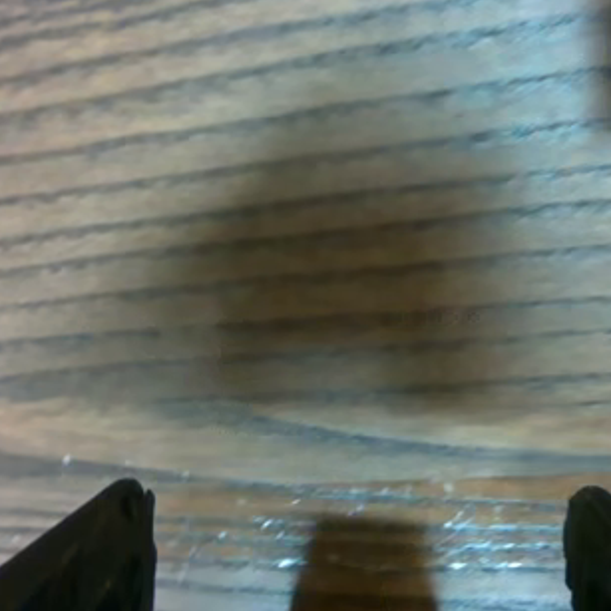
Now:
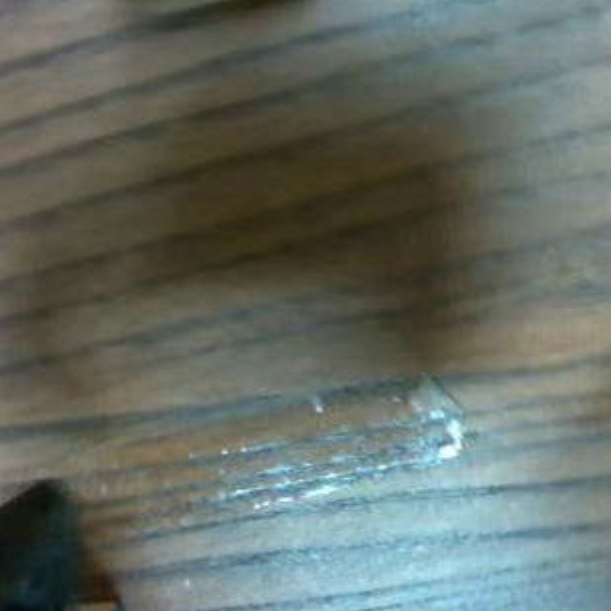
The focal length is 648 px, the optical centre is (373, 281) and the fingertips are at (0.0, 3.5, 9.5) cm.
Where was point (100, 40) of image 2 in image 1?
[575, 125]
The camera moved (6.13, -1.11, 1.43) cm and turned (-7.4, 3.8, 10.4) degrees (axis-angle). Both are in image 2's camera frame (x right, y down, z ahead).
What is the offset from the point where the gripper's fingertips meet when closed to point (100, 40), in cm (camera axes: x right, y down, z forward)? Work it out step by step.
Match in image 1: (575, 125)
Lens distortion: small
Without the rotation = (575, 125) rotated by (7.4, -3.8, -10.4) degrees = (497, 5)
Disparity in x = 497 - 100 = 397 px
Pixels from centre = 497 - 373 = 124 px
Depth = (focal length · move right - pixels from centre · move ahead) / disparity = (648 · 6.13 - 124 · 1.43) / 397 = (3972.24 - 177.32) / 397 = 3794.92 / 397 = 9.6 cm
Right of the camera = (x - centre x) · depth / focal length = (100 - 373) · 9.6 / 648 = -4.0 cm
Down from the camera = (y - centre y) · depth / focal length = (40 - 281) · 9.6 / 648 = -3.6 cm
From the fingertips = (right, down, depth) - fingertips = (-4.0, -3.6, 9.6) - (0.0, 3.5, 9.5) = (-4.0, -7.1, 0.1) cm
Would closing now pinch that exact spot? no
